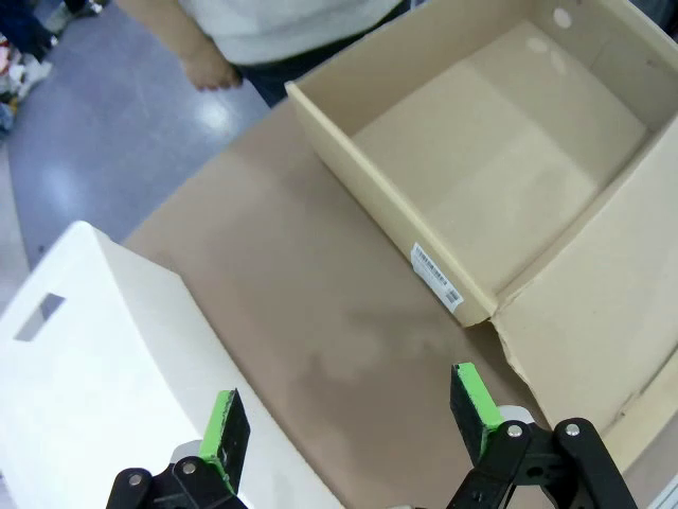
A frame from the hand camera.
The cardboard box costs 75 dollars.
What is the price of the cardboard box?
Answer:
The cardboard box costs 75 dollars.
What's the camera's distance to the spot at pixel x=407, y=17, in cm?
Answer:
26.6
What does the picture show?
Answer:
My two green-tipped gripper fingers are above a brown surface, with an open tan cardboard box on the right, a white box-like object on the left and a person standing at the far side.
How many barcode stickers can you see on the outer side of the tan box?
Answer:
There is one barcode sticker on it.
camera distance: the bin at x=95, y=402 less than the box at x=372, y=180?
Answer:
No.
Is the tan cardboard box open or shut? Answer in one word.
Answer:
Open
